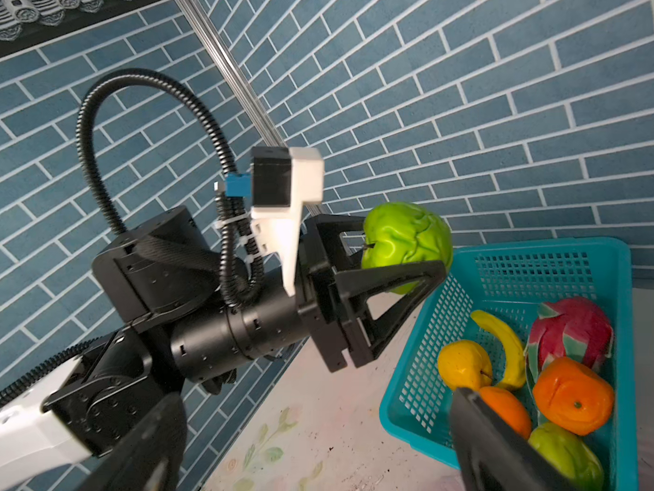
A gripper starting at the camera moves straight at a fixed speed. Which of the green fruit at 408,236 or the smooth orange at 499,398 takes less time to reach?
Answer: the green fruit
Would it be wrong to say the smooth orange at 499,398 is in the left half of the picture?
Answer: yes
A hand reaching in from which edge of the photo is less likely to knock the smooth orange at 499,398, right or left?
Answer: left
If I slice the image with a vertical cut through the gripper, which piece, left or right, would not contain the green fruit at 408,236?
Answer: left
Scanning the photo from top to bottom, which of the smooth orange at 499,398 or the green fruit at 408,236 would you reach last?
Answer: the smooth orange
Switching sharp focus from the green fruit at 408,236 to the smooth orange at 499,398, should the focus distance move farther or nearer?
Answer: farther
